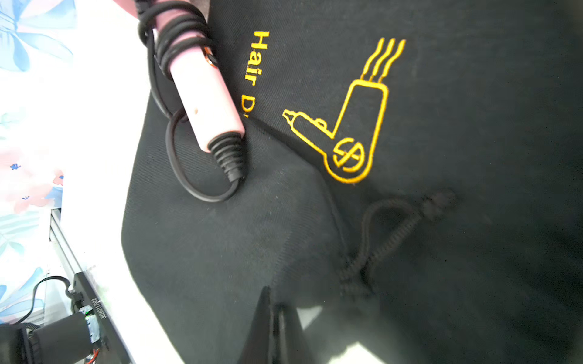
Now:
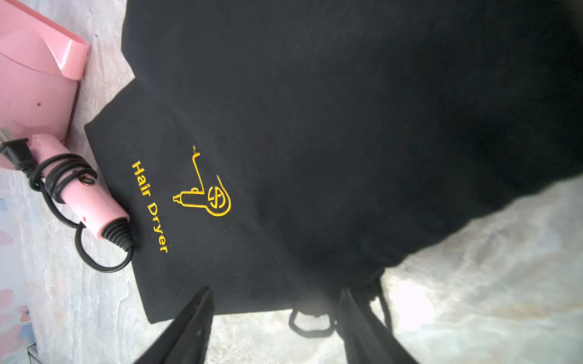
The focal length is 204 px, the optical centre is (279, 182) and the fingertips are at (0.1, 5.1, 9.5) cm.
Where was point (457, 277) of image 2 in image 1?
out of view
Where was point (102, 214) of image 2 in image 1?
[218, 118]
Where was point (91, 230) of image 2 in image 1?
[197, 132]
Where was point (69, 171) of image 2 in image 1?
[192, 33]
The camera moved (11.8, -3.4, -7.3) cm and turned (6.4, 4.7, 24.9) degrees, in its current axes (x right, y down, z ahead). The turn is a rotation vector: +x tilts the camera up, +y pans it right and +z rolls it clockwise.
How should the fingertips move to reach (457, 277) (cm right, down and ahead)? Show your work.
Match in image 1: out of view, so can't triangulate
Estimated depth ≈ 10.9 cm
Right of the camera ≈ 9.6 cm
Down from the camera ≈ 4.8 cm
Offset = (right, down, depth) - fingertips = (9.6, 4.8, 10.9) - (0.1, 5.1, 9.5) = (9.5, -0.3, 1.4) cm
Would the fingertips close on that exact spot? no
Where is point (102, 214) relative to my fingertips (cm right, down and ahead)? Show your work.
Match in image 1: (218, 118)
Lens distortion: small
Without the rotation = (218, 118) rotated by (-6.4, -4.7, -24.9) degrees = (184, 175)
Disparity in x = 184 - 102 = 82 px
Pixels from centre = 184 - 279 = -95 px
Depth = (focal length × move right - pixels from centre × move ahead) / disparity = (204 × 11.8 - (-95) × (-7.3)) / 82 = (2407.2 - 693.5) / 82 = 1713.7 / 82 = 20.9 cm
Right of the camera ≈ -18.0 cm
Down from the camera ≈ 3.1 cm
Offset = (right, down, depth) - fingertips = (-18.0, 3.1, 20.9) - (0.1, 5.1, 9.5) = (-18.1, -2.0, 11.4) cm
Would the fingertips close on that exact spot? no
